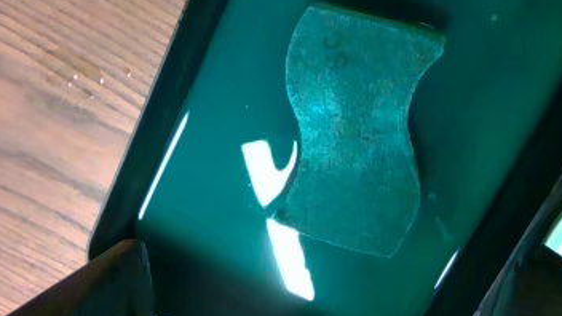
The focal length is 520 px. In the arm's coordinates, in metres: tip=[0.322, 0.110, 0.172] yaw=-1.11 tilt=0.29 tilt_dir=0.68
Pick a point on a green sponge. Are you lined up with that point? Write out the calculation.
Green sponge: at (358, 55)
Spot straight below the gripper: (351, 101)
Offset right in the picture ≈ 0.003 m
Offset up in the picture ≈ 0.023 m
Picture right, in the arm's axes = (cos(yaw), sin(yaw)) = (cos(-1.11), sin(-1.11)) = (0.445, -0.896)
Picture up, in the arm's axes = (-sin(yaw), cos(yaw)) = (0.896, 0.445)
Move = offset right × picture right + offset up × picture up = 0.003 × (0.445, -0.896) + 0.023 × (0.896, 0.445) = (0.022, 0.008) m
Goal = tip + move = (0.322, 0.110) + (0.022, 0.008) = (0.344, 0.118) m
Length of the move = √(0.022² + 0.008²) = 0.023 m
Lined up (within 0.02 m)? 0.023 ≥ 0.02, so no
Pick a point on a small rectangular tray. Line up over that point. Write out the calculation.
Small rectangular tray: at (213, 308)
Spot straight below the gripper: (351, 101)
Offset right in the picture ≈ -0.075 m
Offset up in the picture ≈ -0.122 m
Picture right, in the arm's axes = (cos(yaw), sin(yaw)) = (cos(-1.11), sin(-1.11)) = (0.445, -0.896)
Picture up, in the arm's axes = (-sin(yaw), cos(yaw)) = (0.896, 0.445)
Move = offset right × picture right + offset up × picture up = -0.075 × (0.445, -0.896) + (-0.122) × (0.896, 0.445) = (-0.143, 0.013) m
Goal = tip + move = (0.322, 0.110) + (-0.143, 0.013) = (0.179, 0.123) m
Length of the move = √((-0.143)² + 0.013²) = 0.144 m
Lined up before the move (within 0.02 m)? 0.144 ≥ 0.02, so no
